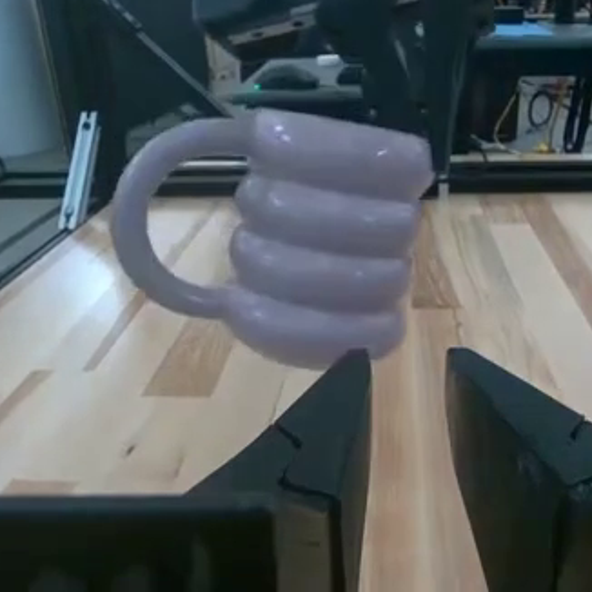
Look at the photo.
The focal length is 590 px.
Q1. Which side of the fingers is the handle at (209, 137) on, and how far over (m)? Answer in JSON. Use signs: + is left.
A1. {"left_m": 0.064}

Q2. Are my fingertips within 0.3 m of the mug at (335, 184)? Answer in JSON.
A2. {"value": true}

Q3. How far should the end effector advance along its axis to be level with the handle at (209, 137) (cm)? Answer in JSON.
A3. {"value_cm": 12.9}

